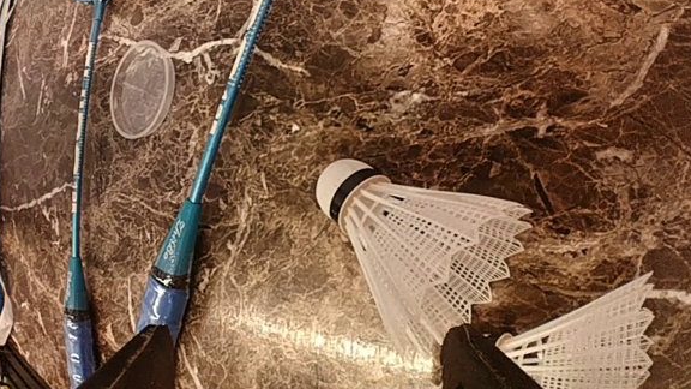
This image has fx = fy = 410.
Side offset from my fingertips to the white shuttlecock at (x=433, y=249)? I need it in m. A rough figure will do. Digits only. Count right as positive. 0.05
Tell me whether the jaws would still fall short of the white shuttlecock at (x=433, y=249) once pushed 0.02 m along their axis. yes
